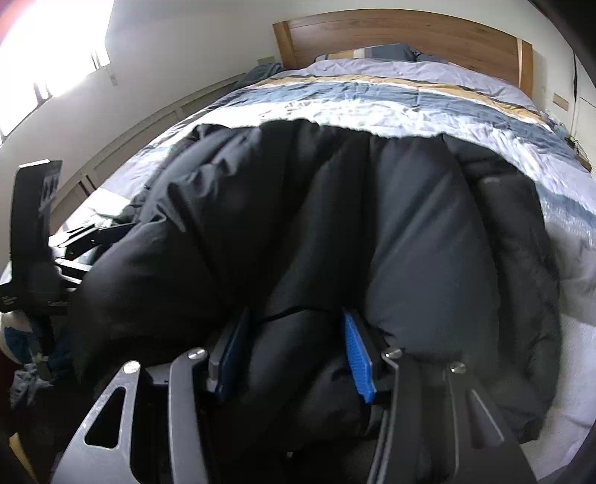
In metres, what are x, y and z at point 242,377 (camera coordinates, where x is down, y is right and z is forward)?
(0.052, -0.021, 0.082)

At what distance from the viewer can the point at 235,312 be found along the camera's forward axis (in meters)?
0.105

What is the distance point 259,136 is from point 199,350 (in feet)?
0.433

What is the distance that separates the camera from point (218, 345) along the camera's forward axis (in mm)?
81

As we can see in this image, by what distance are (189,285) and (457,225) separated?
141 millimetres

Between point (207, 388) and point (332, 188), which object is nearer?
point (207, 388)

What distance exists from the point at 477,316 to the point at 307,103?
2.355ft

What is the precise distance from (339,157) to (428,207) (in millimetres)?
66

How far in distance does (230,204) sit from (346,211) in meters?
0.065

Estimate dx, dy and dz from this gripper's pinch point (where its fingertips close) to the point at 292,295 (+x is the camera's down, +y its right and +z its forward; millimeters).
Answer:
(-16, -2, -24)

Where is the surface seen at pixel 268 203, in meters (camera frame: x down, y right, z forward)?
(-0.027, -0.015, 0.127)

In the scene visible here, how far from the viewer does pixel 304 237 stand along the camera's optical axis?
0.387ft

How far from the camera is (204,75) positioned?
4.156 ft

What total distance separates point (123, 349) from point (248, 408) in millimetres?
63

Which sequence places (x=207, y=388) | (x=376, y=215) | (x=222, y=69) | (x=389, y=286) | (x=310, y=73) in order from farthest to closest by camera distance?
(x=222, y=69) → (x=310, y=73) → (x=376, y=215) → (x=389, y=286) → (x=207, y=388)

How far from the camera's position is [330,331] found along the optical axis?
0.102m

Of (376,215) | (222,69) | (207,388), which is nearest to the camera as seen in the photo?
(207,388)

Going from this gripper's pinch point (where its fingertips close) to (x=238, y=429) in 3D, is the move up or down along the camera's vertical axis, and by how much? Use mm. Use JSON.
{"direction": "down", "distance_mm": 34}

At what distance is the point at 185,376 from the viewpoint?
60mm

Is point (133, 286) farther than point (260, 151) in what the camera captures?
No

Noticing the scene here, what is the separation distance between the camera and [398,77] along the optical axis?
2.725ft

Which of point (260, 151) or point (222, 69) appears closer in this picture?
point (260, 151)

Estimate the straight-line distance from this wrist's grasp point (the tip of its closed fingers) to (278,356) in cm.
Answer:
4.3

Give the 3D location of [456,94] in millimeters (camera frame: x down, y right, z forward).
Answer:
(-673, 699, 605)

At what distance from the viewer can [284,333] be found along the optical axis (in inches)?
3.75

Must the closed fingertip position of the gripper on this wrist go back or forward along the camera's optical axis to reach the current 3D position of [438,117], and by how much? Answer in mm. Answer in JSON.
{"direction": "forward", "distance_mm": 285}

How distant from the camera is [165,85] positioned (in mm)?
1058
